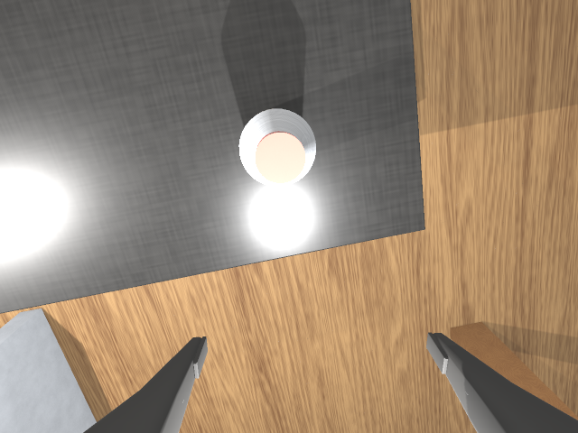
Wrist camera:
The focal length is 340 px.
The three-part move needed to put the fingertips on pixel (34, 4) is 238 mm left, 176 mm up and 240 mm forward.
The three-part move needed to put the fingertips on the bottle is 16 mm left, 63 mm up and 93 mm forward.
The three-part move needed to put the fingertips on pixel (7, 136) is 289 mm left, 61 mm up and 240 mm forward.
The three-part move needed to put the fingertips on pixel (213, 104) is 84 mm left, 92 mm up and 250 mm forward.
